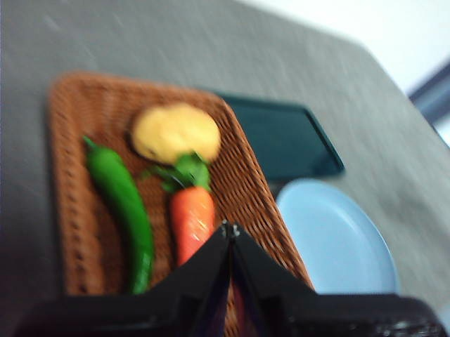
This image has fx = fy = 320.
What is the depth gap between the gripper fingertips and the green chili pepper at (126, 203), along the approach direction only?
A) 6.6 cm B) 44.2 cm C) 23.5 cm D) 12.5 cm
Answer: D) 12.5 cm
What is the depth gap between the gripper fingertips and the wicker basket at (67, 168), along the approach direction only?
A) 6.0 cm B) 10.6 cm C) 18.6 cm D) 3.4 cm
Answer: B) 10.6 cm
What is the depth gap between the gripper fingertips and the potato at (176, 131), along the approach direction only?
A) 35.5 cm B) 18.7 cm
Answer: B) 18.7 cm
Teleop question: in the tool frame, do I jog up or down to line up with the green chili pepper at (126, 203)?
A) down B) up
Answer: A) down
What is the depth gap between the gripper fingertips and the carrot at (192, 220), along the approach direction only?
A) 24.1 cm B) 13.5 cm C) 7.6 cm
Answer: B) 13.5 cm
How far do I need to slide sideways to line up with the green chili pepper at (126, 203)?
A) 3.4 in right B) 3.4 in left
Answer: B) 3.4 in left
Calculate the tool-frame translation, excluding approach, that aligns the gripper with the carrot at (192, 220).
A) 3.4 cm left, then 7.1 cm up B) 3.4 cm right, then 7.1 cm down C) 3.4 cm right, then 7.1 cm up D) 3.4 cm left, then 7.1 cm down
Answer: D) 3.4 cm left, then 7.1 cm down
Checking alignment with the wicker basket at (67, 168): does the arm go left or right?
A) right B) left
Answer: B) left
